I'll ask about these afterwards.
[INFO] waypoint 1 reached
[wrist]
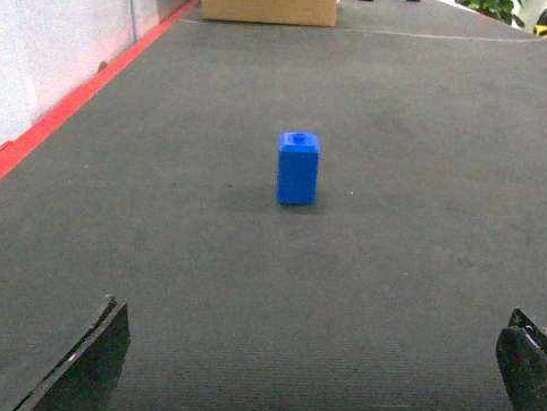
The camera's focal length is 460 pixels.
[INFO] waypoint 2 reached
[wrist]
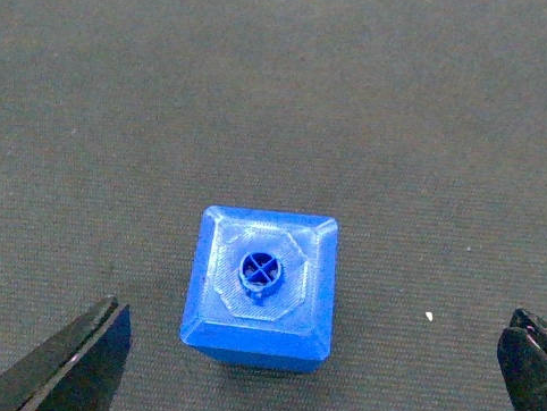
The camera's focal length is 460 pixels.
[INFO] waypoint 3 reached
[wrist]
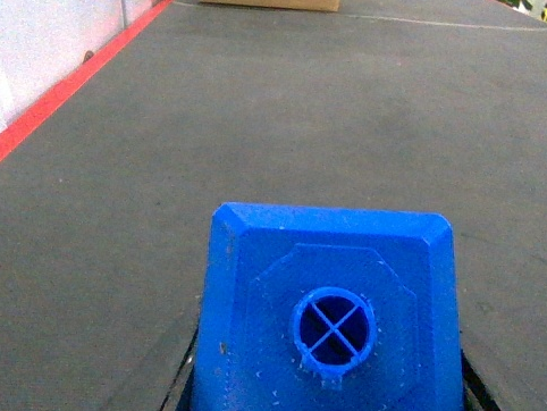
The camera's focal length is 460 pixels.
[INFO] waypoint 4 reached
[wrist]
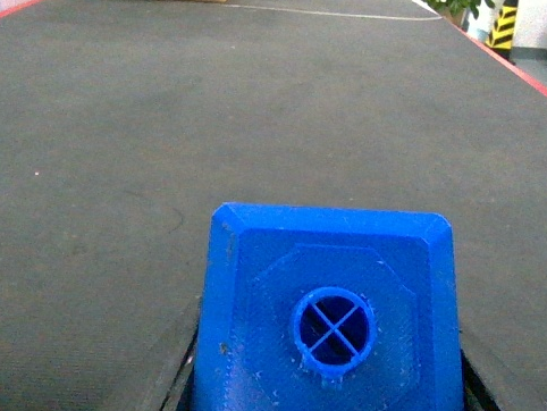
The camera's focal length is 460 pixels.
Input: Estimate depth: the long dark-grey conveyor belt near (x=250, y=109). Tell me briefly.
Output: The long dark-grey conveyor belt near (x=250, y=109) sits about 77 centimeters away.
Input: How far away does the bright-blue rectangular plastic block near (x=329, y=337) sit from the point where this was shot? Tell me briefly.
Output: The bright-blue rectangular plastic block near (x=329, y=337) sits about 7 centimeters away.
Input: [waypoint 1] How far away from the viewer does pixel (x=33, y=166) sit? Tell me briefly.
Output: I'd estimate 61 centimeters.
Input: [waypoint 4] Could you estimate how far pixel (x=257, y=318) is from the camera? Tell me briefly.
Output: I'd estimate 7 centimeters.
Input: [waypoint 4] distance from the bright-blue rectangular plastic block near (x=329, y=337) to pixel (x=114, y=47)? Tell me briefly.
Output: About 110 centimeters apart.
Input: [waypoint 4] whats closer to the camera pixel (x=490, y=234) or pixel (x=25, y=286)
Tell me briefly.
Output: Pixel (x=25, y=286), I think.
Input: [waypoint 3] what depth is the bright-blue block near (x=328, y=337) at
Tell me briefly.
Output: Estimated at 7 centimeters.
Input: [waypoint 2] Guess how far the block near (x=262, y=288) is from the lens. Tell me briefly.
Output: Around 13 centimeters.
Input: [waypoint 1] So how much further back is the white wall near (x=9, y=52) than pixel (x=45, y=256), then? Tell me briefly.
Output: Roughly 23 centimeters farther from the camera.
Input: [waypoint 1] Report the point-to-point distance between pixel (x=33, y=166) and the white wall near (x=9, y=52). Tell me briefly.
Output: It comes to 20 centimeters.
